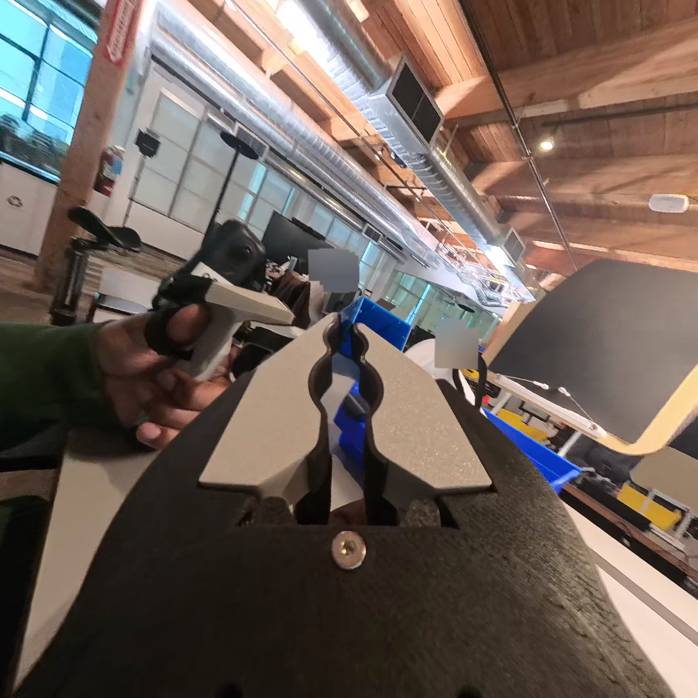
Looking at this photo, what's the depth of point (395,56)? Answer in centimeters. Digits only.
235.5
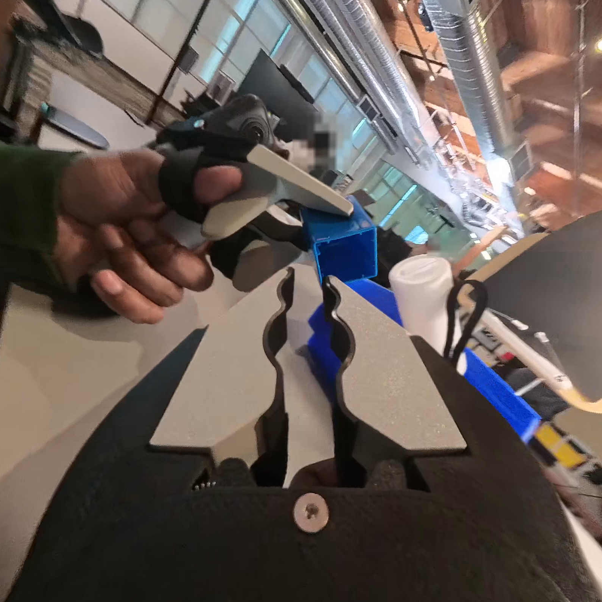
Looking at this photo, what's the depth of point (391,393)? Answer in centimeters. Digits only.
7.5
